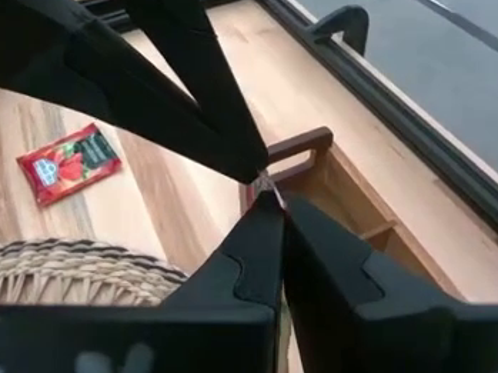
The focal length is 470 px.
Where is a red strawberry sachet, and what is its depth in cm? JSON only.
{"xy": [60, 167], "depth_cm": 40.0}
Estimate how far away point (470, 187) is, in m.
0.355
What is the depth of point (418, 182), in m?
0.380
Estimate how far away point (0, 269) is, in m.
0.332
